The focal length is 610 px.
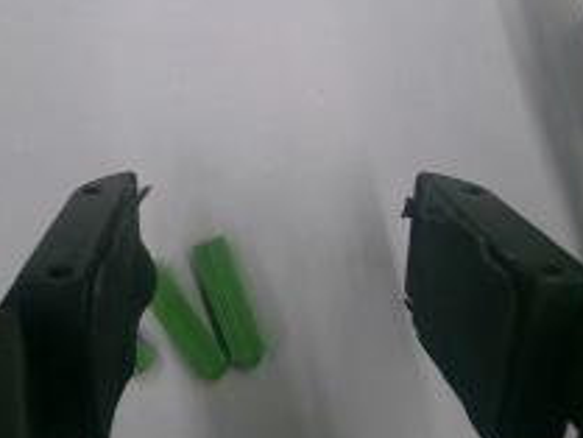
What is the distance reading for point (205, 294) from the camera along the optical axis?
12.3 centimetres

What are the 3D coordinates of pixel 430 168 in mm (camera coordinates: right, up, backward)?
(27, 10, -124)

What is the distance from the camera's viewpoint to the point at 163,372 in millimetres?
122

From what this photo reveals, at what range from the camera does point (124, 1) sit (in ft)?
0.421

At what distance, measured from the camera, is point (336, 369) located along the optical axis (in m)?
0.121

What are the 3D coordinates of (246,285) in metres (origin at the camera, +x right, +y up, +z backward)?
(-0.009, -0.013, -0.123)

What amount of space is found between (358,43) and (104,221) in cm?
7.1

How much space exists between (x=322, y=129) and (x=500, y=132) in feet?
0.114

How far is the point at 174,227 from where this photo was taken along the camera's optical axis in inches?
4.90

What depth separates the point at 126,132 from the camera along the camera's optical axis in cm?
12.6

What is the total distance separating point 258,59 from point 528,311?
0.257ft

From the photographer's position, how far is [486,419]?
7.9 cm

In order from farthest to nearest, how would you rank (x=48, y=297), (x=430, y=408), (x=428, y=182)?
1. (x=430, y=408)
2. (x=428, y=182)
3. (x=48, y=297)

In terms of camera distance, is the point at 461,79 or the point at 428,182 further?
the point at 461,79

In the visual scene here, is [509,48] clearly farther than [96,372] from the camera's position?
Yes

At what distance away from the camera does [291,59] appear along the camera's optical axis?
12.6 cm

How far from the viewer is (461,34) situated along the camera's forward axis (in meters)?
0.125

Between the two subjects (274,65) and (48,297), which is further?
(274,65)

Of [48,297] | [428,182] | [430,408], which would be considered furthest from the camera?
[430,408]

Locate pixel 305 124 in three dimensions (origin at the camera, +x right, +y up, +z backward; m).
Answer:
(0.003, 0.020, -0.125)

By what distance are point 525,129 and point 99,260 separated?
8.9 centimetres

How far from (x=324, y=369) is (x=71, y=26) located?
0.091 m
